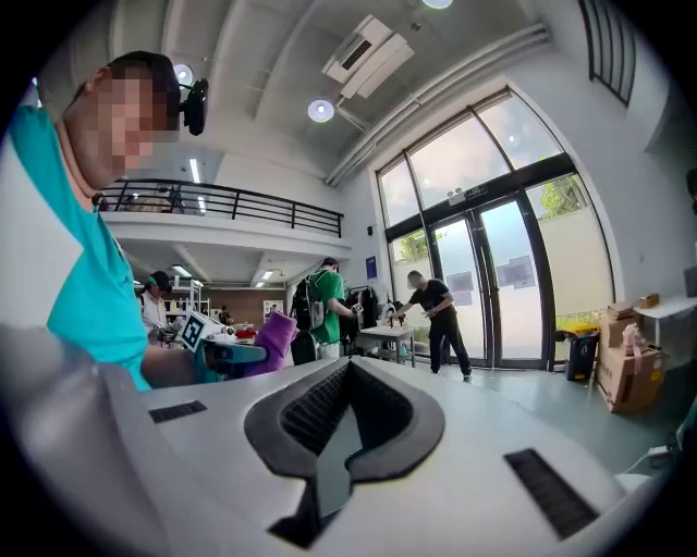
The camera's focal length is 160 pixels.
Query: How far away does the surface at column 208, row 333 sit from the point where this was shot? Give it in centimetres.
Result: ~24 cm
Query: Figure out whether the surface at column 204, row 276 or the surface at column 478, row 242 is nearer the camera.
Result: the surface at column 478, row 242
Query: Which sits in front relative to the camera, the surface at column 285, row 272 or the surface at column 349, row 208?
Result: the surface at column 349, row 208
Query: Please report the distance between the lens and the surface at column 477, row 261. Give it in centimetres.
Result: ~200 cm
